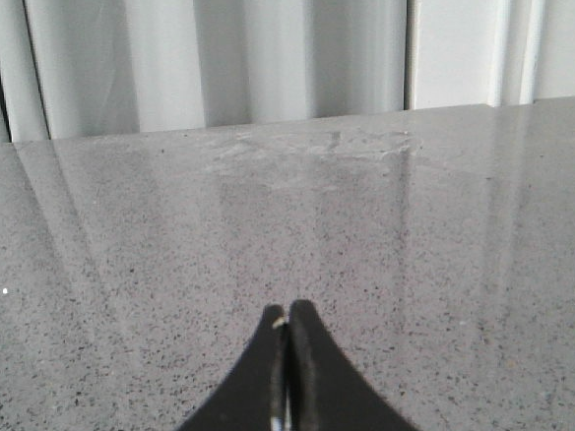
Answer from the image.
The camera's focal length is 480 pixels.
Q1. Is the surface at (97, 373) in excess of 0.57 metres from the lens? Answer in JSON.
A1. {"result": false}

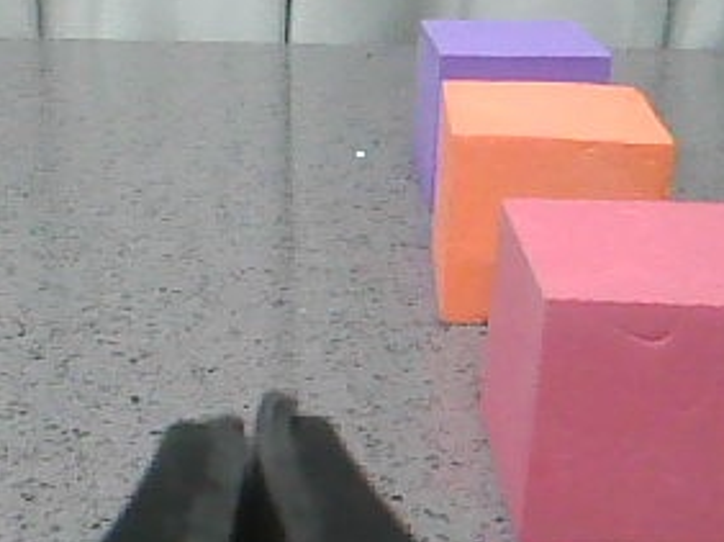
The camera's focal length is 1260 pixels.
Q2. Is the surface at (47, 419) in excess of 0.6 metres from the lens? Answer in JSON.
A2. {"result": false}

